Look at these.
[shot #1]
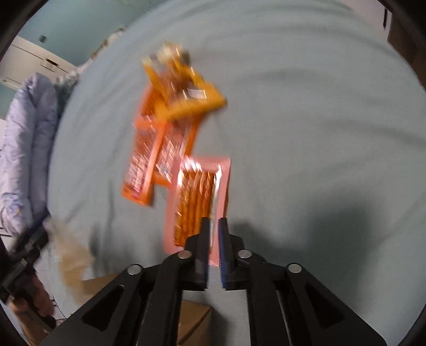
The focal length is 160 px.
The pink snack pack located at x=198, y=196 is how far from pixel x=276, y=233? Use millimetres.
89 millimetres
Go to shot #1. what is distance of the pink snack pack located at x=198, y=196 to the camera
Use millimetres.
173 millimetres
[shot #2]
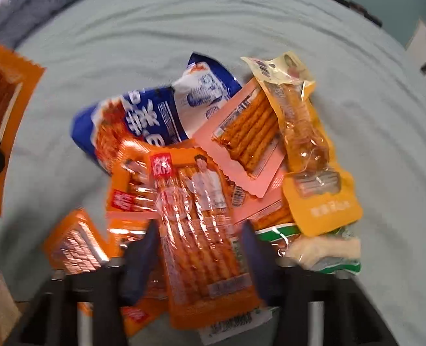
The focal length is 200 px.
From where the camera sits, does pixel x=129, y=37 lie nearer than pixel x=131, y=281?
No
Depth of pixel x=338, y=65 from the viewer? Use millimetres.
305 millimetres
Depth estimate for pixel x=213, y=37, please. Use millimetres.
302 millimetres
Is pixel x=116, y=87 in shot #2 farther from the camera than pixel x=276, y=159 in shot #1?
Yes
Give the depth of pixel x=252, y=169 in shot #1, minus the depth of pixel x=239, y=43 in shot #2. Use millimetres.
-127 millimetres
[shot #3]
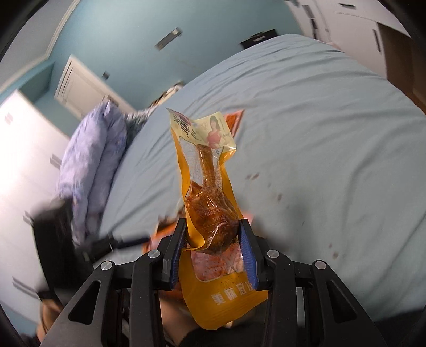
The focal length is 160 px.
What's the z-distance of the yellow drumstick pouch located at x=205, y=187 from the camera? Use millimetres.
121 millimetres
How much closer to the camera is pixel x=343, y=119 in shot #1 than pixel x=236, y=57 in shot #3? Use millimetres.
575 millimetres
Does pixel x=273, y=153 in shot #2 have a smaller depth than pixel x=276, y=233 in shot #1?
No
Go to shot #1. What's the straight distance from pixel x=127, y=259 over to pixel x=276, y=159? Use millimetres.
267 millimetres
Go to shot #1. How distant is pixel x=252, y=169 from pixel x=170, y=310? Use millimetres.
150 millimetres
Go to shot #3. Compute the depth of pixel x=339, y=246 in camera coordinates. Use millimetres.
136 millimetres
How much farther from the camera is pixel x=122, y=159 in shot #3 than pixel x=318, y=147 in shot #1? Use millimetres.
792 millimetres
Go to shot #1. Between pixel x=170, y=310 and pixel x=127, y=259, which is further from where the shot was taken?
Pixel x=127, y=259
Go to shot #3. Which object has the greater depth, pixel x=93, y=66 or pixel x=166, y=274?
Pixel x=93, y=66
